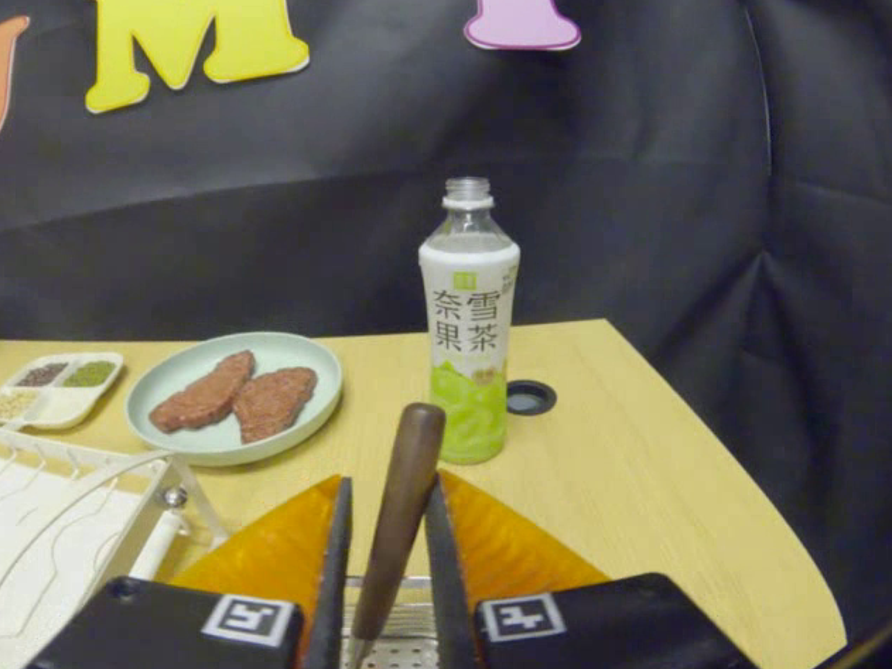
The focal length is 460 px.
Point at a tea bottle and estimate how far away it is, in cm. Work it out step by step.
Position in the image: (470, 330)
Opposite edges: (427, 321), (511, 321)
Span in pixels = 511 − 427 = 84 px
Real span ≈ 4.9 cm
Depth = focal length × real span / span in pixels = 460 × 4.9 / 84 = 26.8 cm
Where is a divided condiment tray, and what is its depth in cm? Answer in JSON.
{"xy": [57, 388], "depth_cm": 41.4}
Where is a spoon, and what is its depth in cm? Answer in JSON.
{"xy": [399, 499], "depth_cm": 12.8}
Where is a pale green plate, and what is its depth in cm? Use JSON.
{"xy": [233, 433], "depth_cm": 35.1}
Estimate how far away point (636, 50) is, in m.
0.481
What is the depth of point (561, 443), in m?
0.317
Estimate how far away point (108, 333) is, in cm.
64.4
